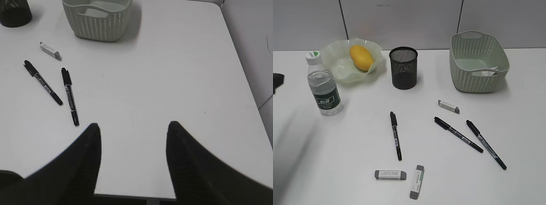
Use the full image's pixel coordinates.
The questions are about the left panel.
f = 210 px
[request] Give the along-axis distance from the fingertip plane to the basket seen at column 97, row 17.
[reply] 37.3 centimeters
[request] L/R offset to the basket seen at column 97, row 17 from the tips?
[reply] left by 7.3 centimeters
